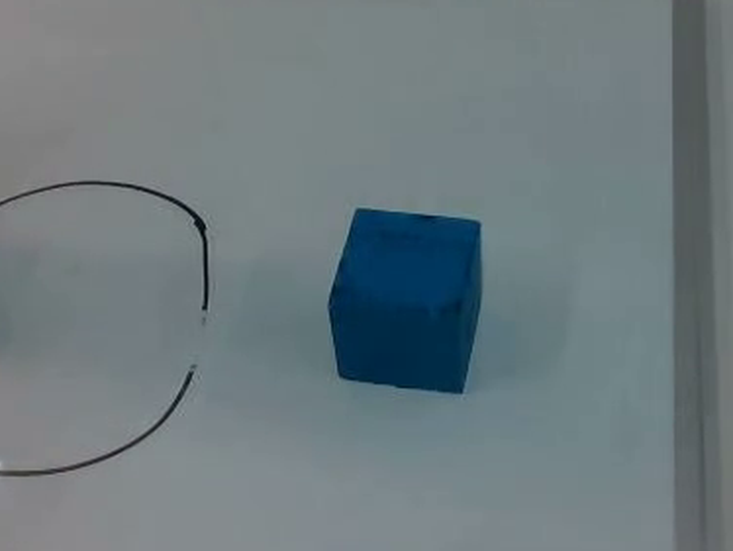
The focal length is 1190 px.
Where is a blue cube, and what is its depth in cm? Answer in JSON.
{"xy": [406, 300], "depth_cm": 42.6}
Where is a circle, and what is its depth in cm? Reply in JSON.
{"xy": [32, 324], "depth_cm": 49.8}
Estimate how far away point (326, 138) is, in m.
0.564
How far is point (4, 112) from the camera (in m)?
0.588
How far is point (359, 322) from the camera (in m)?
0.437
